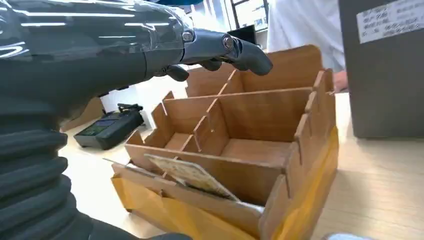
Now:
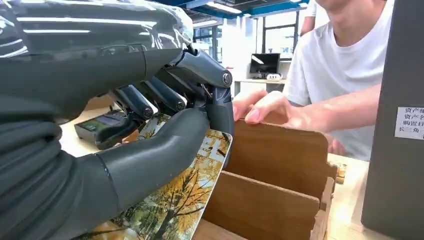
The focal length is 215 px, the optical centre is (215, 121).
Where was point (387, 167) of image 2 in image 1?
[362, 74]
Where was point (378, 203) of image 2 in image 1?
[363, 112]
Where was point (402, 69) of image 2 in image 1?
out of view
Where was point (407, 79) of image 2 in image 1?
out of view
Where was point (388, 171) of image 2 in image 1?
[364, 78]
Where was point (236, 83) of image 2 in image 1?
hidden
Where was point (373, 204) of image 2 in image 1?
[360, 114]
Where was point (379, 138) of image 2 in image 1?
[349, 49]
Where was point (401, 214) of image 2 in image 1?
[384, 114]
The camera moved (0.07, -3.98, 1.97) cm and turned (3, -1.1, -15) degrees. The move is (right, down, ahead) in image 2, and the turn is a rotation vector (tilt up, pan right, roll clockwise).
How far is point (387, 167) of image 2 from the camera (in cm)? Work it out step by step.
In image 1: (362, 74)
Lens distortion: small
Without the rotation = (362, 74) rotated by (-3, 1.1, 15) degrees = (373, 125)
Shift in y = 125 − 167 = -42 px
Pixels from centre = 125 − 121 = 4 px
Depth = (focal length × move down − pixels from centre × move ahead) ÷ shift = (215 × (-3.98) − 4 × 1.97) ÷ (-42) = (-855.7 − 7.88) ÷ (-42) = -863.58 ÷ (-42) = 20.6 cm
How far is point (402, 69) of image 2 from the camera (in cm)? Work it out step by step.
In image 1: out of view, so can't triangulate
Depth ≈ 16.8 cm
